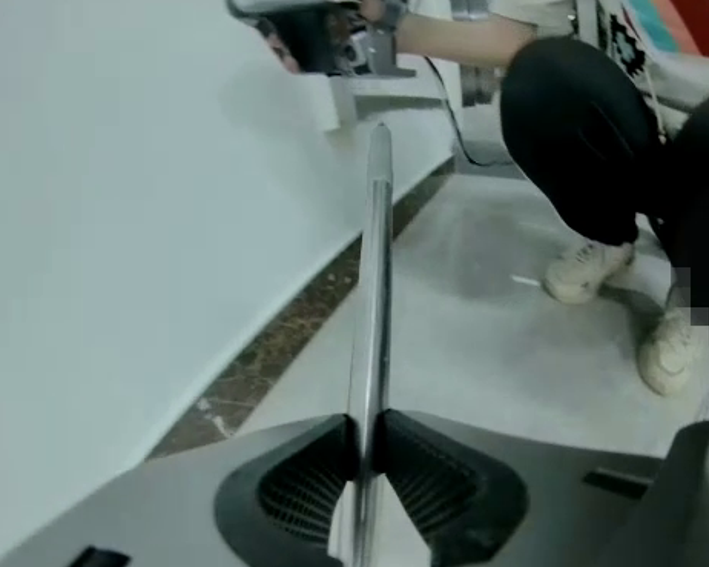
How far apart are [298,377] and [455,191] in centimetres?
91.7

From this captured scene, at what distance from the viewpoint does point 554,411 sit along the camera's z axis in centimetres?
21.9

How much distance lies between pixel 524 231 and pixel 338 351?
597 millimetres

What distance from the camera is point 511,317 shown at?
1.167 feet

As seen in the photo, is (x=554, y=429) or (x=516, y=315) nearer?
(x=554, y=429)

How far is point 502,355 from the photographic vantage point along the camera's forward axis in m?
0.31

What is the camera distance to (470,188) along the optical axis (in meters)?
0.90

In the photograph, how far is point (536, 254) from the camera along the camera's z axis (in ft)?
1.53

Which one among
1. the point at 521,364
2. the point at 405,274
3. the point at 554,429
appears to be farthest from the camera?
the point at 405,274

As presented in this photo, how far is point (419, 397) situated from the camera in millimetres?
301

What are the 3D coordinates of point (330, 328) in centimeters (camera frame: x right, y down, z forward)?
(-4.8, 8.9, 45.6)

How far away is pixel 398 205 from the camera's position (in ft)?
2.33

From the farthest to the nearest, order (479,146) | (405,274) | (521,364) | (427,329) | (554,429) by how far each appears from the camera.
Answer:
(479,146), (405,274), (427,329), (521,364), (554,429)

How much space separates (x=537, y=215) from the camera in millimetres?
613

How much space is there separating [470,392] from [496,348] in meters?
0.09

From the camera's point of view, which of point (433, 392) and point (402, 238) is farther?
point (402, 238)

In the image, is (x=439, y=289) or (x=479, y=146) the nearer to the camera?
(x=439, y=289)

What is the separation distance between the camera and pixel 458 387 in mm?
293

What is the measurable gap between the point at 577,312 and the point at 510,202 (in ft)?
1.86

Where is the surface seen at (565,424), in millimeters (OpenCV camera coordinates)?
(270, 179, 200)

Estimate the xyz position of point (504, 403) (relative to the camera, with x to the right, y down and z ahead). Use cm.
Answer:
(20.1, 16.0, 25.4)

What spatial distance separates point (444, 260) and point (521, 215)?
371mm

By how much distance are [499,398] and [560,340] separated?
0.15 m
